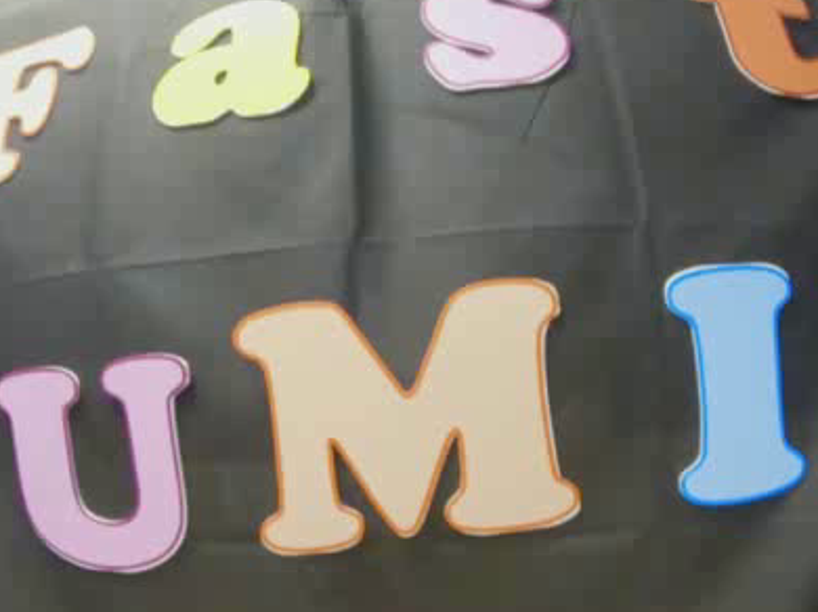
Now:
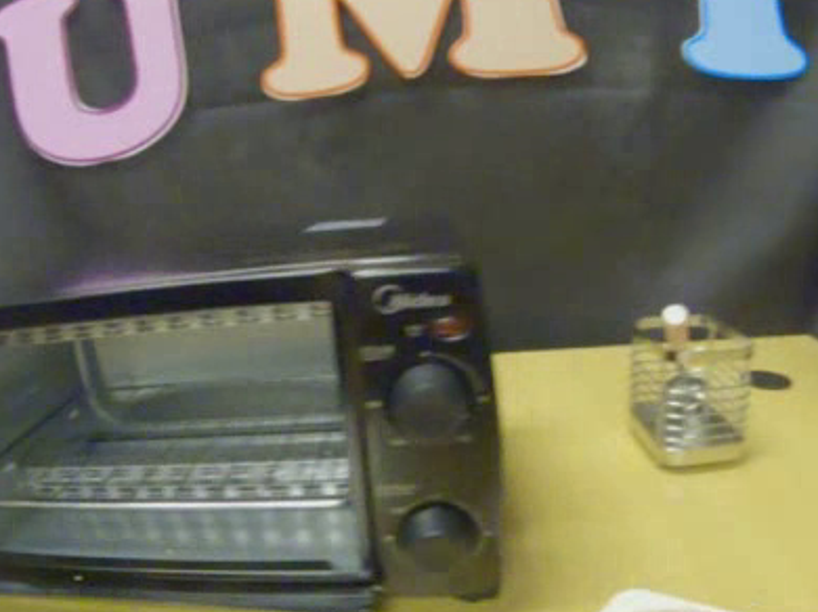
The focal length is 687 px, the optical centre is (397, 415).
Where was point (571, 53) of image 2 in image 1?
[566, 503]
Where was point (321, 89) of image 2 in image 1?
[318, 546]
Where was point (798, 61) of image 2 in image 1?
[795, 470]
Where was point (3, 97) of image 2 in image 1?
[10, 475]
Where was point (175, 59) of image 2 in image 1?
[175, 486]
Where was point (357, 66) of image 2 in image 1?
[353, 524]
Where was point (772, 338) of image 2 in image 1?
out of view
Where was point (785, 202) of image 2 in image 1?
out of view
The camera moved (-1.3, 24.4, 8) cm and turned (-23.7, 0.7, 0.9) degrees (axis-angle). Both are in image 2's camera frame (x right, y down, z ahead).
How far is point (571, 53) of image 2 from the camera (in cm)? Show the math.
Match in image 1: (566, 503)
Lens distortion: too large to triangulate
Estimated depth ≈ 62.9 cm
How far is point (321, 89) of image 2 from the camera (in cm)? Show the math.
Match in image 1: (318, 546)
Lens distortion: too large to triangulate
Estimated depth ≈ 66.9 cm
